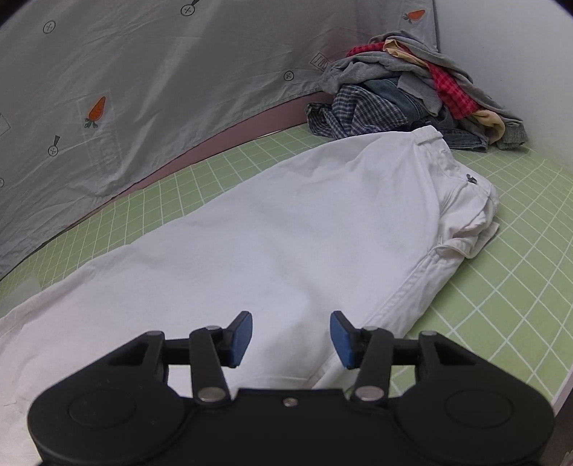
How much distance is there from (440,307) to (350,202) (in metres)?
0.156

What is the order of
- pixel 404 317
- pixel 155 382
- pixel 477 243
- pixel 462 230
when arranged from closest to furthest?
pixel 155 382 < pixel 404 317 < pixel 462 230 < pixel 477 243

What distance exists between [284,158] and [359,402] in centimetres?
49.0

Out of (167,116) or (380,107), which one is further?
(167,116)

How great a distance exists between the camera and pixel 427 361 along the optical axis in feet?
0.212

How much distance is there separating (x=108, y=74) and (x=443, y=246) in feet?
2.042

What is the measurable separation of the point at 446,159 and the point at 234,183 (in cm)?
34.0

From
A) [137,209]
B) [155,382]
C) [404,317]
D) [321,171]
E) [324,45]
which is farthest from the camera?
[324,45]

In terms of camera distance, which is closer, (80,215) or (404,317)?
(404,317)

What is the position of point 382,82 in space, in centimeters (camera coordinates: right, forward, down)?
(16.9, 41.1, -27.4)

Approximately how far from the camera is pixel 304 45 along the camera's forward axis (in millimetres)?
541

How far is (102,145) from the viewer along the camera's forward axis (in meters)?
0.466

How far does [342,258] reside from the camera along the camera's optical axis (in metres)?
0.260

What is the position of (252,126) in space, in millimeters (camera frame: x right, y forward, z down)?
(-81, 599, -251)

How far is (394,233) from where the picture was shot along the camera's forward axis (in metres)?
0.256

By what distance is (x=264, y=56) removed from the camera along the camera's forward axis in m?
0.526

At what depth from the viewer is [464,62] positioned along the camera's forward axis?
0.485 meters

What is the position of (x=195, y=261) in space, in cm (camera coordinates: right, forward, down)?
(-10.9, 30.8, 3.2)

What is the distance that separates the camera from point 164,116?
1.662ft

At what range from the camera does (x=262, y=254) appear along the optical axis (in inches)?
11.52

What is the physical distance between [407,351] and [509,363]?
0.190 m

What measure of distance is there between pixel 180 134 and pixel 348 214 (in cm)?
44.2

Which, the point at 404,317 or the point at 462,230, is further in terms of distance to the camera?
the point at 462,230
